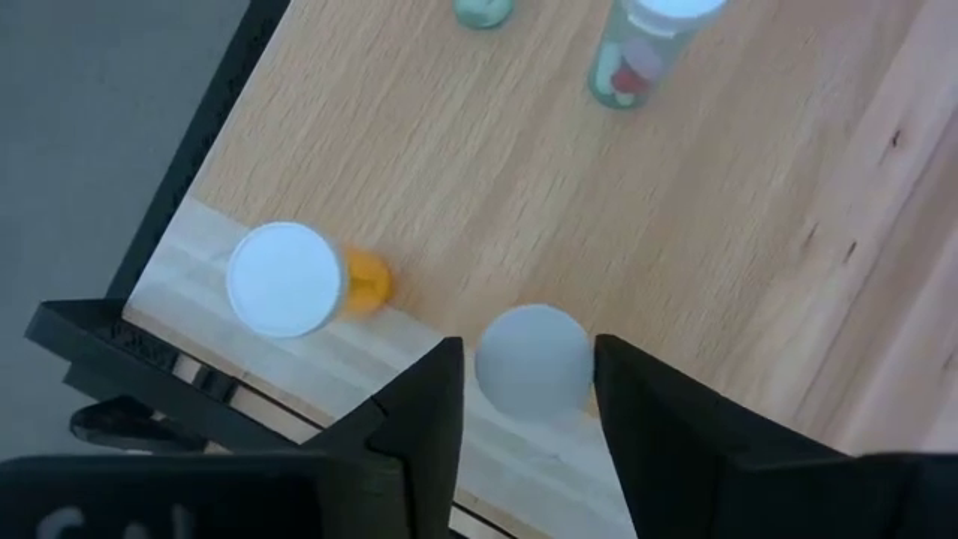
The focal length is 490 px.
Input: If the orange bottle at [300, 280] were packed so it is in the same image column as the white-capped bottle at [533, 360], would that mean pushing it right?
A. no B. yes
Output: B
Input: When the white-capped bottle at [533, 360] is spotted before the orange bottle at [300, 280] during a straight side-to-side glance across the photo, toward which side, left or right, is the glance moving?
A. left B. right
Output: A
